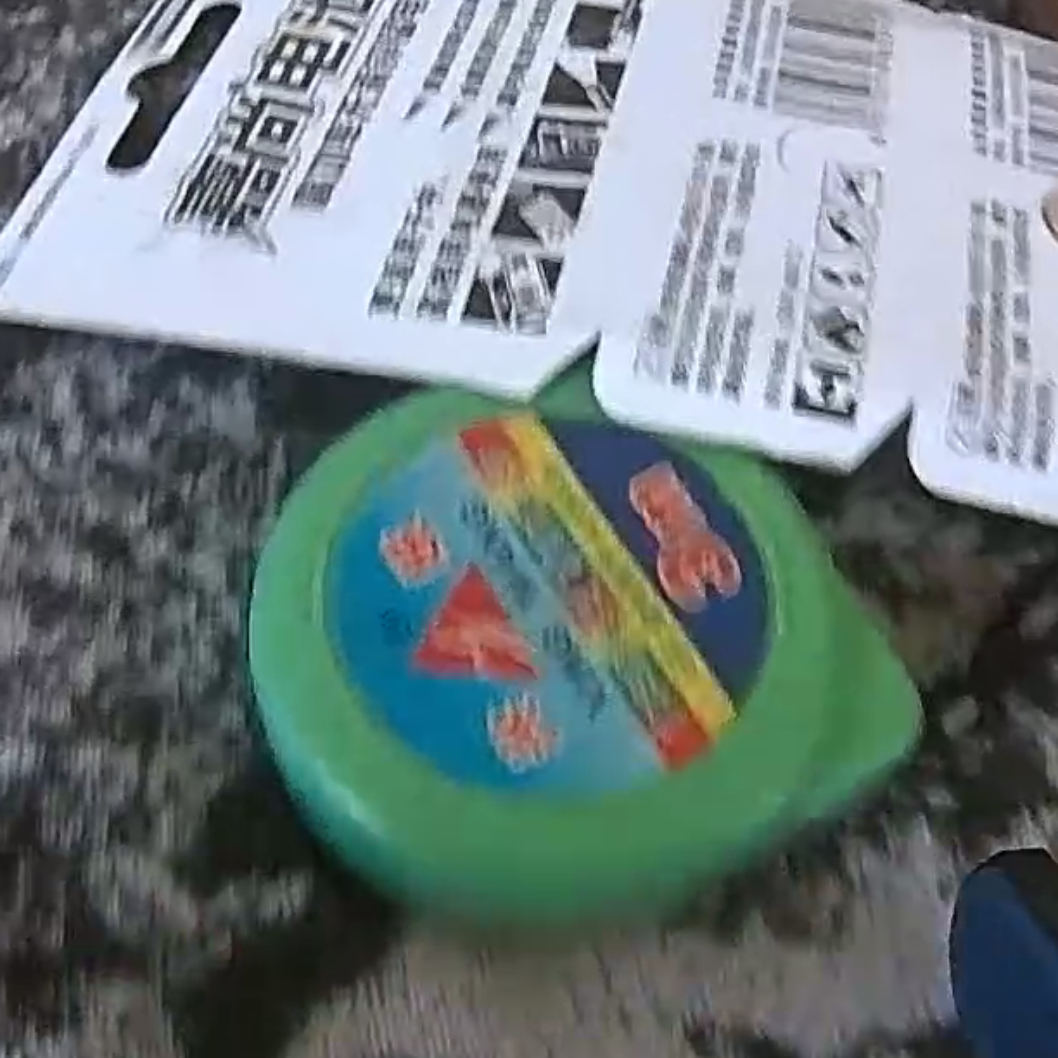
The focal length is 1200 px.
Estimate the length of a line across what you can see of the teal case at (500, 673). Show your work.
Actual size ≈ 5.6 cm
Opposite edges: (295, 791), (797, 505)
Size in the image = √((797 − 295)² + (791 − 505)²) = 578 px
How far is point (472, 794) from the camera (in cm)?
10.1
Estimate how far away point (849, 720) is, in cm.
10.7
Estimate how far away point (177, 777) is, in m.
0.117
